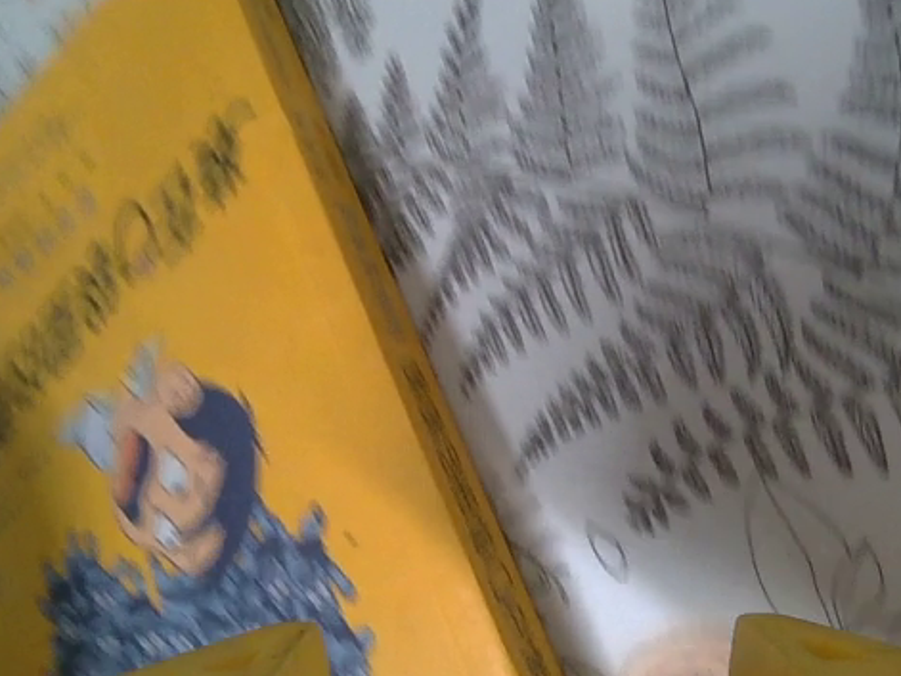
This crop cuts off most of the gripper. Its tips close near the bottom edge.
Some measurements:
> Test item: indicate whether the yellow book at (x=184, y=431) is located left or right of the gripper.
Relative to my fingers, the yellow book at (x=184, y=431) is on my left.
